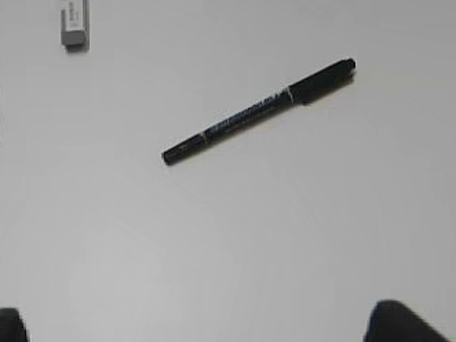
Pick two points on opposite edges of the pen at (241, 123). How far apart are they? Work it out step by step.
Physical size ~ 13.6 cm
Edges: (164, 162), (355, 66)
Size in the image = sqrt((355 - 164)**2 + (162 - 66)**2) = 214 px
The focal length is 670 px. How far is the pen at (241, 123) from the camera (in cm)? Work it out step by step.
Depth = focal length * physical size / size in the image = 670 * 13.6 / 214 = 42.6 cm
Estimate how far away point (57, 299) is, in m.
0.371
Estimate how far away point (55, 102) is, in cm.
44.0
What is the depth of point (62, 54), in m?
0.461
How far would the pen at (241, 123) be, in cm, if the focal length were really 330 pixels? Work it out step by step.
Depth = focal length * physical size / size in the image = 330 * 13.6 / 214 = 21.0 cm
